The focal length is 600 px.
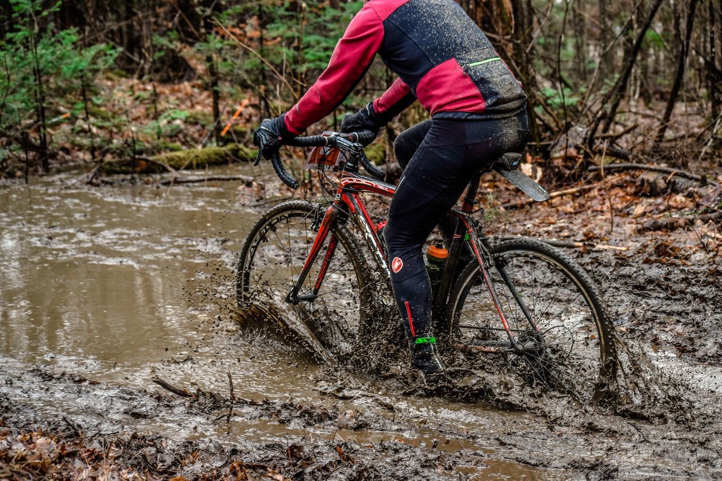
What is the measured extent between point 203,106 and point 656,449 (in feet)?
47.3

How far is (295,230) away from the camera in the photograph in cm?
608

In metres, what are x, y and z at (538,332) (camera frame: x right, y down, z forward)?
(0.99, 0.51, 3.35)

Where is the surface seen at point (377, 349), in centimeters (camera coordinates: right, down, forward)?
(10, 69, 380)

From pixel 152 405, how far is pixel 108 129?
28.3ft

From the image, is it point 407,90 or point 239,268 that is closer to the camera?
point 407,90

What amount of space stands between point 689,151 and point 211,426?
7.53 metres

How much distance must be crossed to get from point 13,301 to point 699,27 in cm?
1092

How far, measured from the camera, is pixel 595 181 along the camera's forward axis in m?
8.13

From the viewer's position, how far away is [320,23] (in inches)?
505

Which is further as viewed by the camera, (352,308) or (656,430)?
(352,308)

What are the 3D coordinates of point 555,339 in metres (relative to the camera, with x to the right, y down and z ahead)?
(1.13, 0.58, 3.50)

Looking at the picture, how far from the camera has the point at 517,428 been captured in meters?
3.04

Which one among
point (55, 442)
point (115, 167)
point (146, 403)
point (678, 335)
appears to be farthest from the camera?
point (115, 167)

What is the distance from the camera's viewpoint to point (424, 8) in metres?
3.03

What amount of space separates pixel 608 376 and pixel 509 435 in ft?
2.00

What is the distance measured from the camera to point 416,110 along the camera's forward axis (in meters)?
9.38

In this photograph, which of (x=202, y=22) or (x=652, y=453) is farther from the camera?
(x=202, y=22)

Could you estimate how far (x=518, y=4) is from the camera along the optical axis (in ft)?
29.4

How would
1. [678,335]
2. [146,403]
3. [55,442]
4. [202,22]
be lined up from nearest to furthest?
[55,442], [146,403], [678,335], [202,22]

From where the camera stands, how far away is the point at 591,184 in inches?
316

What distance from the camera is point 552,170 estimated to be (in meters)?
8.52

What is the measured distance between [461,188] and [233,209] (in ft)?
18.1
